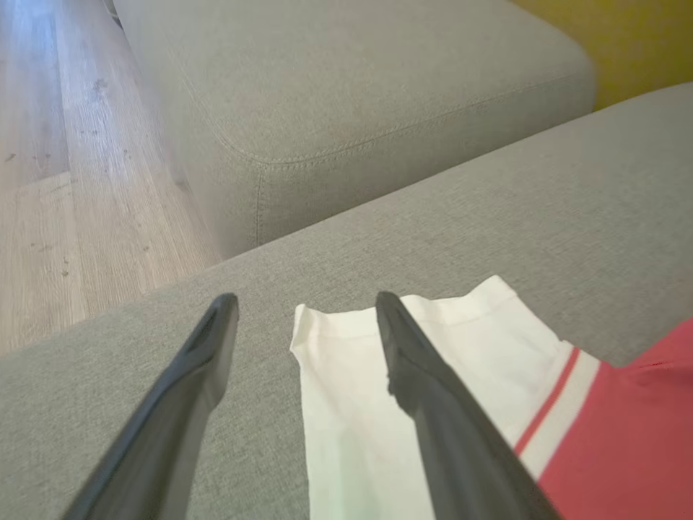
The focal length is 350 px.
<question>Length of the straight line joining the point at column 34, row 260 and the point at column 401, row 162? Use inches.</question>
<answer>29.3</answer>
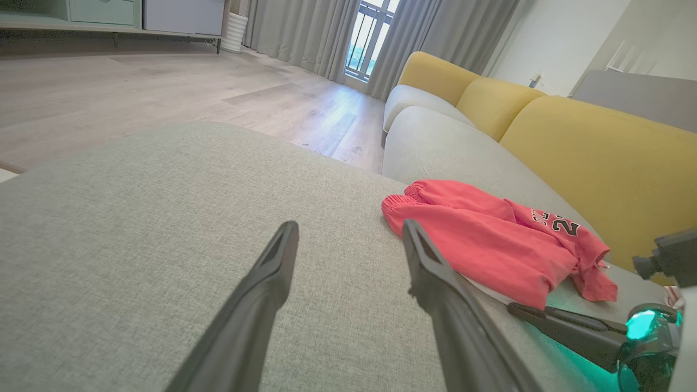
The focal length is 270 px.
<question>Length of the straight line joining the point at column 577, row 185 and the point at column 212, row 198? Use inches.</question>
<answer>44.1</answer>
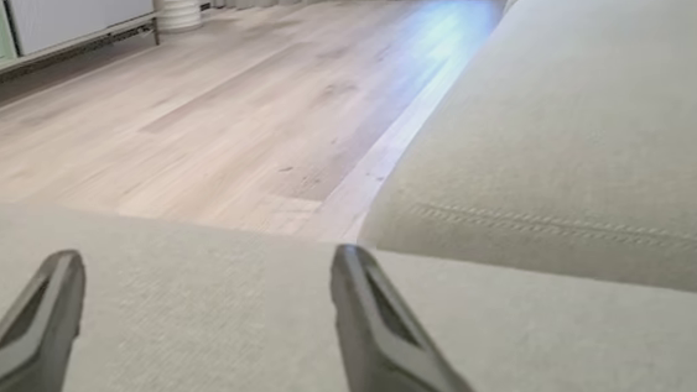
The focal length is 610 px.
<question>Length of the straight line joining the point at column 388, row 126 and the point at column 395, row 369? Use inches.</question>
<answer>63.4</answer>
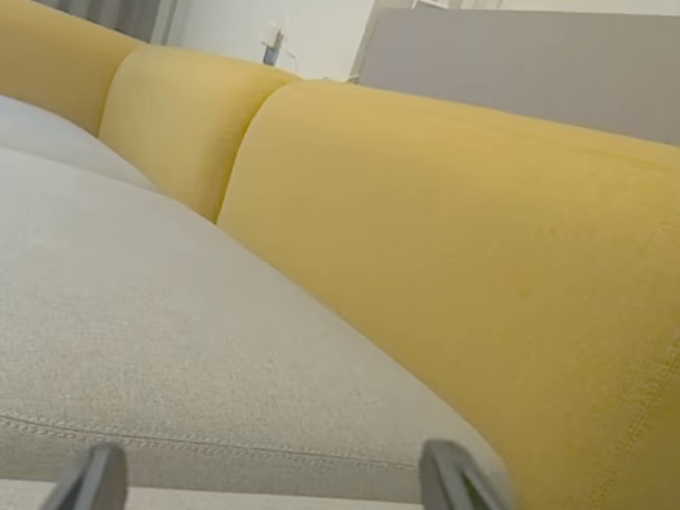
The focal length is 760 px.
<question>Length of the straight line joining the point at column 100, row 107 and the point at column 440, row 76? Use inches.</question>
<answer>55.2</answer>
